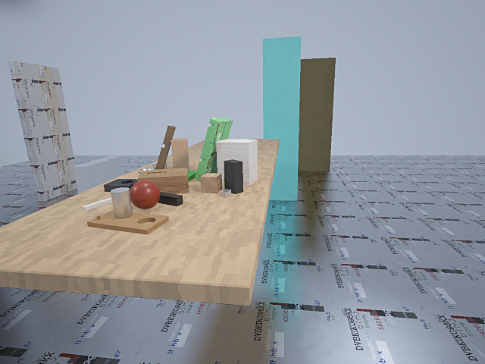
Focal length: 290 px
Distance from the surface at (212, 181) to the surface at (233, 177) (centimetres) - 5.7 centimeters
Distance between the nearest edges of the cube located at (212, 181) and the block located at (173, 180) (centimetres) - 3.4 centimeters
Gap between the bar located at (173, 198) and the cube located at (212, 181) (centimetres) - 9.2 centimeters
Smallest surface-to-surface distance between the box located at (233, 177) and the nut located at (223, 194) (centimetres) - 1.0 centimeters
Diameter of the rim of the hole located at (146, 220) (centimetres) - 3.5 centimeters
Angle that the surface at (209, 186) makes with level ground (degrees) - 90°
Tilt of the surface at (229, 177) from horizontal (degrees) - 90°
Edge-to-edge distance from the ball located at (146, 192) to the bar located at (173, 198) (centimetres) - 0.9 centimeters
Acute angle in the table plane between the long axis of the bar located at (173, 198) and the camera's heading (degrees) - 61°
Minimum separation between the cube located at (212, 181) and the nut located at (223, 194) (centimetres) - 1.9 centimeters
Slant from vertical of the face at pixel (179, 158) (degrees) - 0°
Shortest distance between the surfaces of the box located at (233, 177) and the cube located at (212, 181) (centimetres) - 1.3 centimeters
